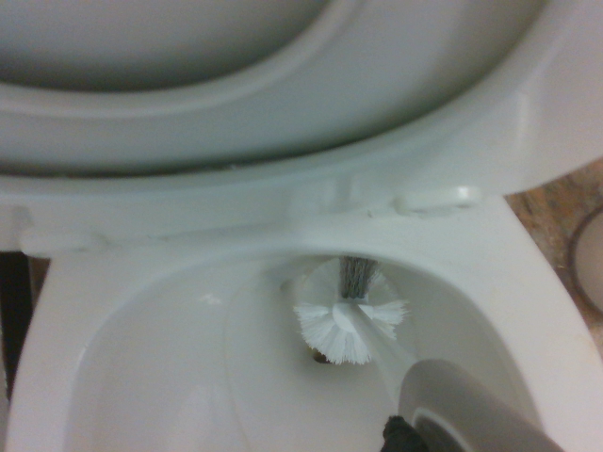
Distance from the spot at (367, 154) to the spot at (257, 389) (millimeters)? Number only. 347
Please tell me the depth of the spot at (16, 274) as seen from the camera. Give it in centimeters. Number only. 69.0
